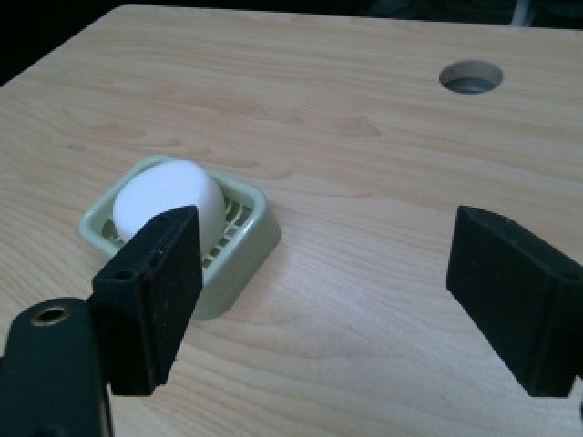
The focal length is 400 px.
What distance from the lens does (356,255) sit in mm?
246

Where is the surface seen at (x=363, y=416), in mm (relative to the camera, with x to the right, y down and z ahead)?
(35, 95, 189)

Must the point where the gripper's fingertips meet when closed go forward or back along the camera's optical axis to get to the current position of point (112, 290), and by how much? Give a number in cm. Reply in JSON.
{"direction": "back", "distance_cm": 4.3}

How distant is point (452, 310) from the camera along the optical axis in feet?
0.70

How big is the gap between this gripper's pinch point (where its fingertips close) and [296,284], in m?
0.13

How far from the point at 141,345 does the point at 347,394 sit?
151mm

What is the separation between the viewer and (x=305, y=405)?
7.77 inches

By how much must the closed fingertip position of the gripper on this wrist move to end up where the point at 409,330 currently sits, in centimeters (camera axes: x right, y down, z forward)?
(5.4, 5.1, 9.8)

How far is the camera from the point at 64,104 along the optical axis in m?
0.45

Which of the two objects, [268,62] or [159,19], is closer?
[268,62]

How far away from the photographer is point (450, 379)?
0.19 m

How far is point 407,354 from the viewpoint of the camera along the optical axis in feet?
0.67

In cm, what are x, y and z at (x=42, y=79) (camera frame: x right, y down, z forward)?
(-31.8, -17.8, 50.2)

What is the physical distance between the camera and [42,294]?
278mm

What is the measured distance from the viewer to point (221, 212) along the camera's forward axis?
0.24 meters

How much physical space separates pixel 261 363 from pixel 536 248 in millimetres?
167

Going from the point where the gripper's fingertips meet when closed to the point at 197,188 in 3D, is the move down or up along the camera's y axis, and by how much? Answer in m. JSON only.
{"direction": "up", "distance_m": 0.027}

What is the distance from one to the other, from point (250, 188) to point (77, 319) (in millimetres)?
191

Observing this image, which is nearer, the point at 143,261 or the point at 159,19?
the point at 143,261

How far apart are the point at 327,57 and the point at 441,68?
0.11 meters

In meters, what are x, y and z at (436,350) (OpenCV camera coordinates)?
(0.074, 0.068, 0.201)

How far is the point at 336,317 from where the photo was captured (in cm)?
22.3

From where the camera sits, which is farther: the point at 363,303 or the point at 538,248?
the point at 363,303

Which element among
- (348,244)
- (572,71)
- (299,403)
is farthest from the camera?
(572,71)

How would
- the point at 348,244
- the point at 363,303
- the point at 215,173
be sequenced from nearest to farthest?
the point at 363,303, the point at 348,244, the point at 215,173

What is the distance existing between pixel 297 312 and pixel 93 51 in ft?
1.59

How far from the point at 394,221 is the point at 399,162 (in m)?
0.05
